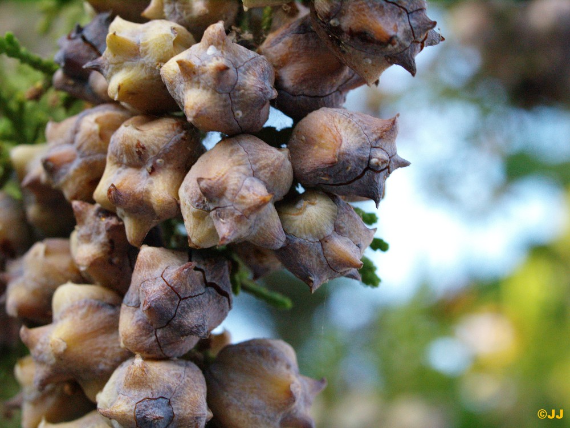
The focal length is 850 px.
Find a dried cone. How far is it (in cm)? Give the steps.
Location: (147, 172)
Endpoints: (126, 237), (170, 118)
Size in pixels = √((170 - 126)² + (237 - 118)²) = 127 px
True size ≈ 1.6 cm
Distance from the camera = focal length × true size / size in pixels = 850 × 1.6 / 127 = 10.7 cm
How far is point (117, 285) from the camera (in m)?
0.117
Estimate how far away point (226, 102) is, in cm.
10.1
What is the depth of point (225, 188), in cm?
9.9
